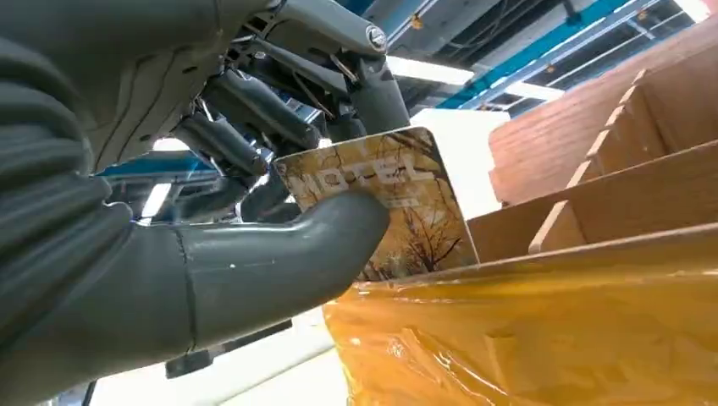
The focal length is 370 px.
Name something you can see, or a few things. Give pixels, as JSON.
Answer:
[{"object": "card", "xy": [398, 203]}]

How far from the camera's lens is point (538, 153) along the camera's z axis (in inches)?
8.92
